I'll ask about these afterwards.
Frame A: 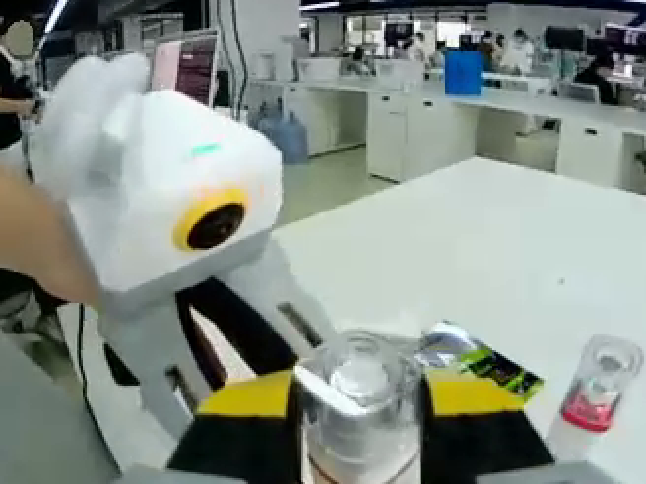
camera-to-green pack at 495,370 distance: 40.5 centimetres.
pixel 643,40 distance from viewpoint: 313.3 centimetres.
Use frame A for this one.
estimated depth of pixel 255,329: 16.8 centimetres.
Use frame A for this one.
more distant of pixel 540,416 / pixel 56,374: Pixel 56,374.
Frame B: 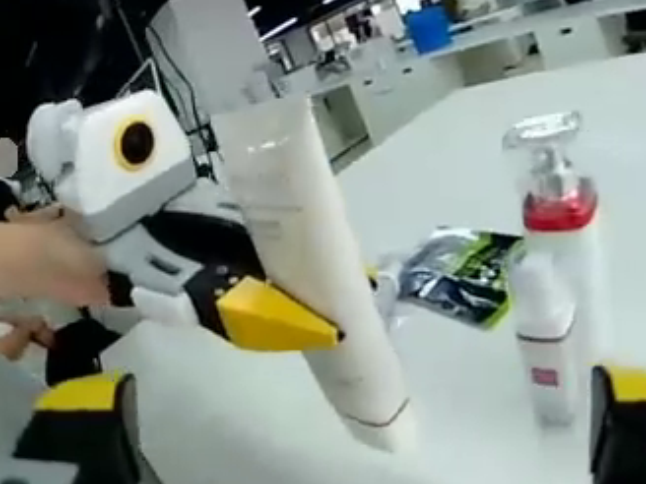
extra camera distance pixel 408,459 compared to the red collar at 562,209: 6.5 centimetres.
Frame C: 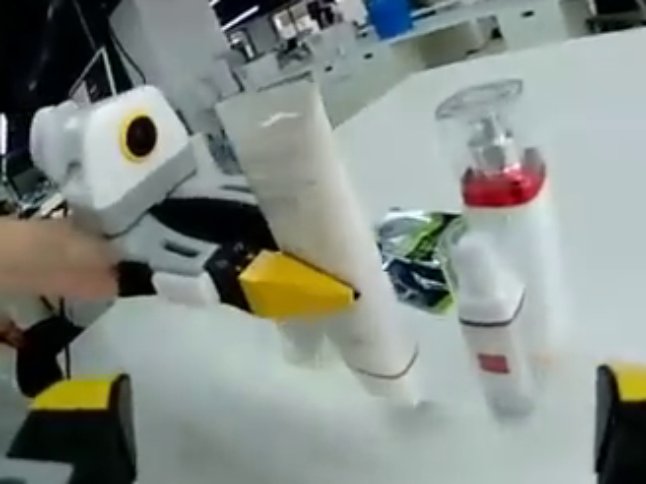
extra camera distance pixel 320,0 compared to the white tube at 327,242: 475.6 centimetres.
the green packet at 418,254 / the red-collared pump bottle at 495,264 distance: 21.8 centimetres.
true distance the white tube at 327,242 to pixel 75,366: 50.2 centimetres.
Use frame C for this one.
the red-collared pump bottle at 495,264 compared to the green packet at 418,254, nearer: The red-collared pump bottle.
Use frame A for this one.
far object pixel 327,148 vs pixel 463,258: Pixel 327,148.
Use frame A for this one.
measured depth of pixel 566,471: 5.2 centimetres.
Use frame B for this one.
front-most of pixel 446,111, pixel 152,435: Pixel 152,435.
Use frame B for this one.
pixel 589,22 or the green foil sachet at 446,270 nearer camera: The green foil sachet at 446,270.
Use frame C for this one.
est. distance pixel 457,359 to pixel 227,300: 15.7 centimetres.
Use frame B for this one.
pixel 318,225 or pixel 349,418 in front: Pixel 318,225.
